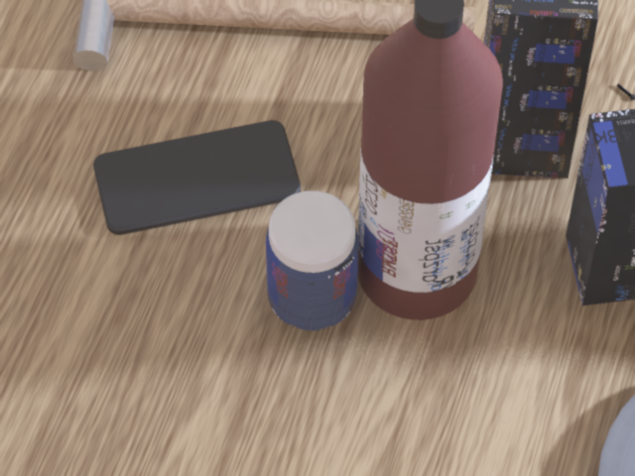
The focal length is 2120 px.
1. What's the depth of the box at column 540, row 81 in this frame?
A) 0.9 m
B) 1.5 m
B) 1.5 m
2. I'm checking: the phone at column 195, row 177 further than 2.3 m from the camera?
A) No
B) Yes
A) No
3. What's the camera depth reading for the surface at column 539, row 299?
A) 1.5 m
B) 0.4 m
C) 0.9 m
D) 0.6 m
A) 1.5 m
